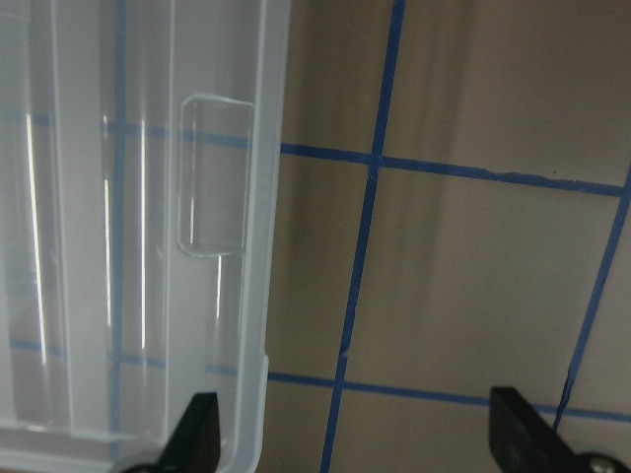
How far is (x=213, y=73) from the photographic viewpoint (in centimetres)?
40.9

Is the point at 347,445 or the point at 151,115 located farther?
the point at 347,445

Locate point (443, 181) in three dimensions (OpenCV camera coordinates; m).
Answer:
(0.117, -0.051, 0.429)

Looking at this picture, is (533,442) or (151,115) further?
(151,115)

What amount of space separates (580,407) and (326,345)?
0.920 ft

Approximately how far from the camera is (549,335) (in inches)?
18.40

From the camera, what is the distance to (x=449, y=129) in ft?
1.365

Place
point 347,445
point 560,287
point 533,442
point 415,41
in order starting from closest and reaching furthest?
1. point 533,442
2. point 415,41
3. point 560,287
4. point 347,445

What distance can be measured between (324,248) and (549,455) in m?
0.346

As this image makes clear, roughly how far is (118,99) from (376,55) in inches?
9.24

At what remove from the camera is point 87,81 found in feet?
1.354

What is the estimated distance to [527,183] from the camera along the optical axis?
0.427m

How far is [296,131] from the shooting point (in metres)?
0.421

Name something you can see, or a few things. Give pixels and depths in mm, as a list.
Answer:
- lid [129, 247]: 454 mm

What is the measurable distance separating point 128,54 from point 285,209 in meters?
0.196

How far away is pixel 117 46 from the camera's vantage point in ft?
1.328

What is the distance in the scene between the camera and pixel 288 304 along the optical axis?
466mm

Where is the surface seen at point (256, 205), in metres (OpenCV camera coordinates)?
(-0.033, -0.017, 0.252)
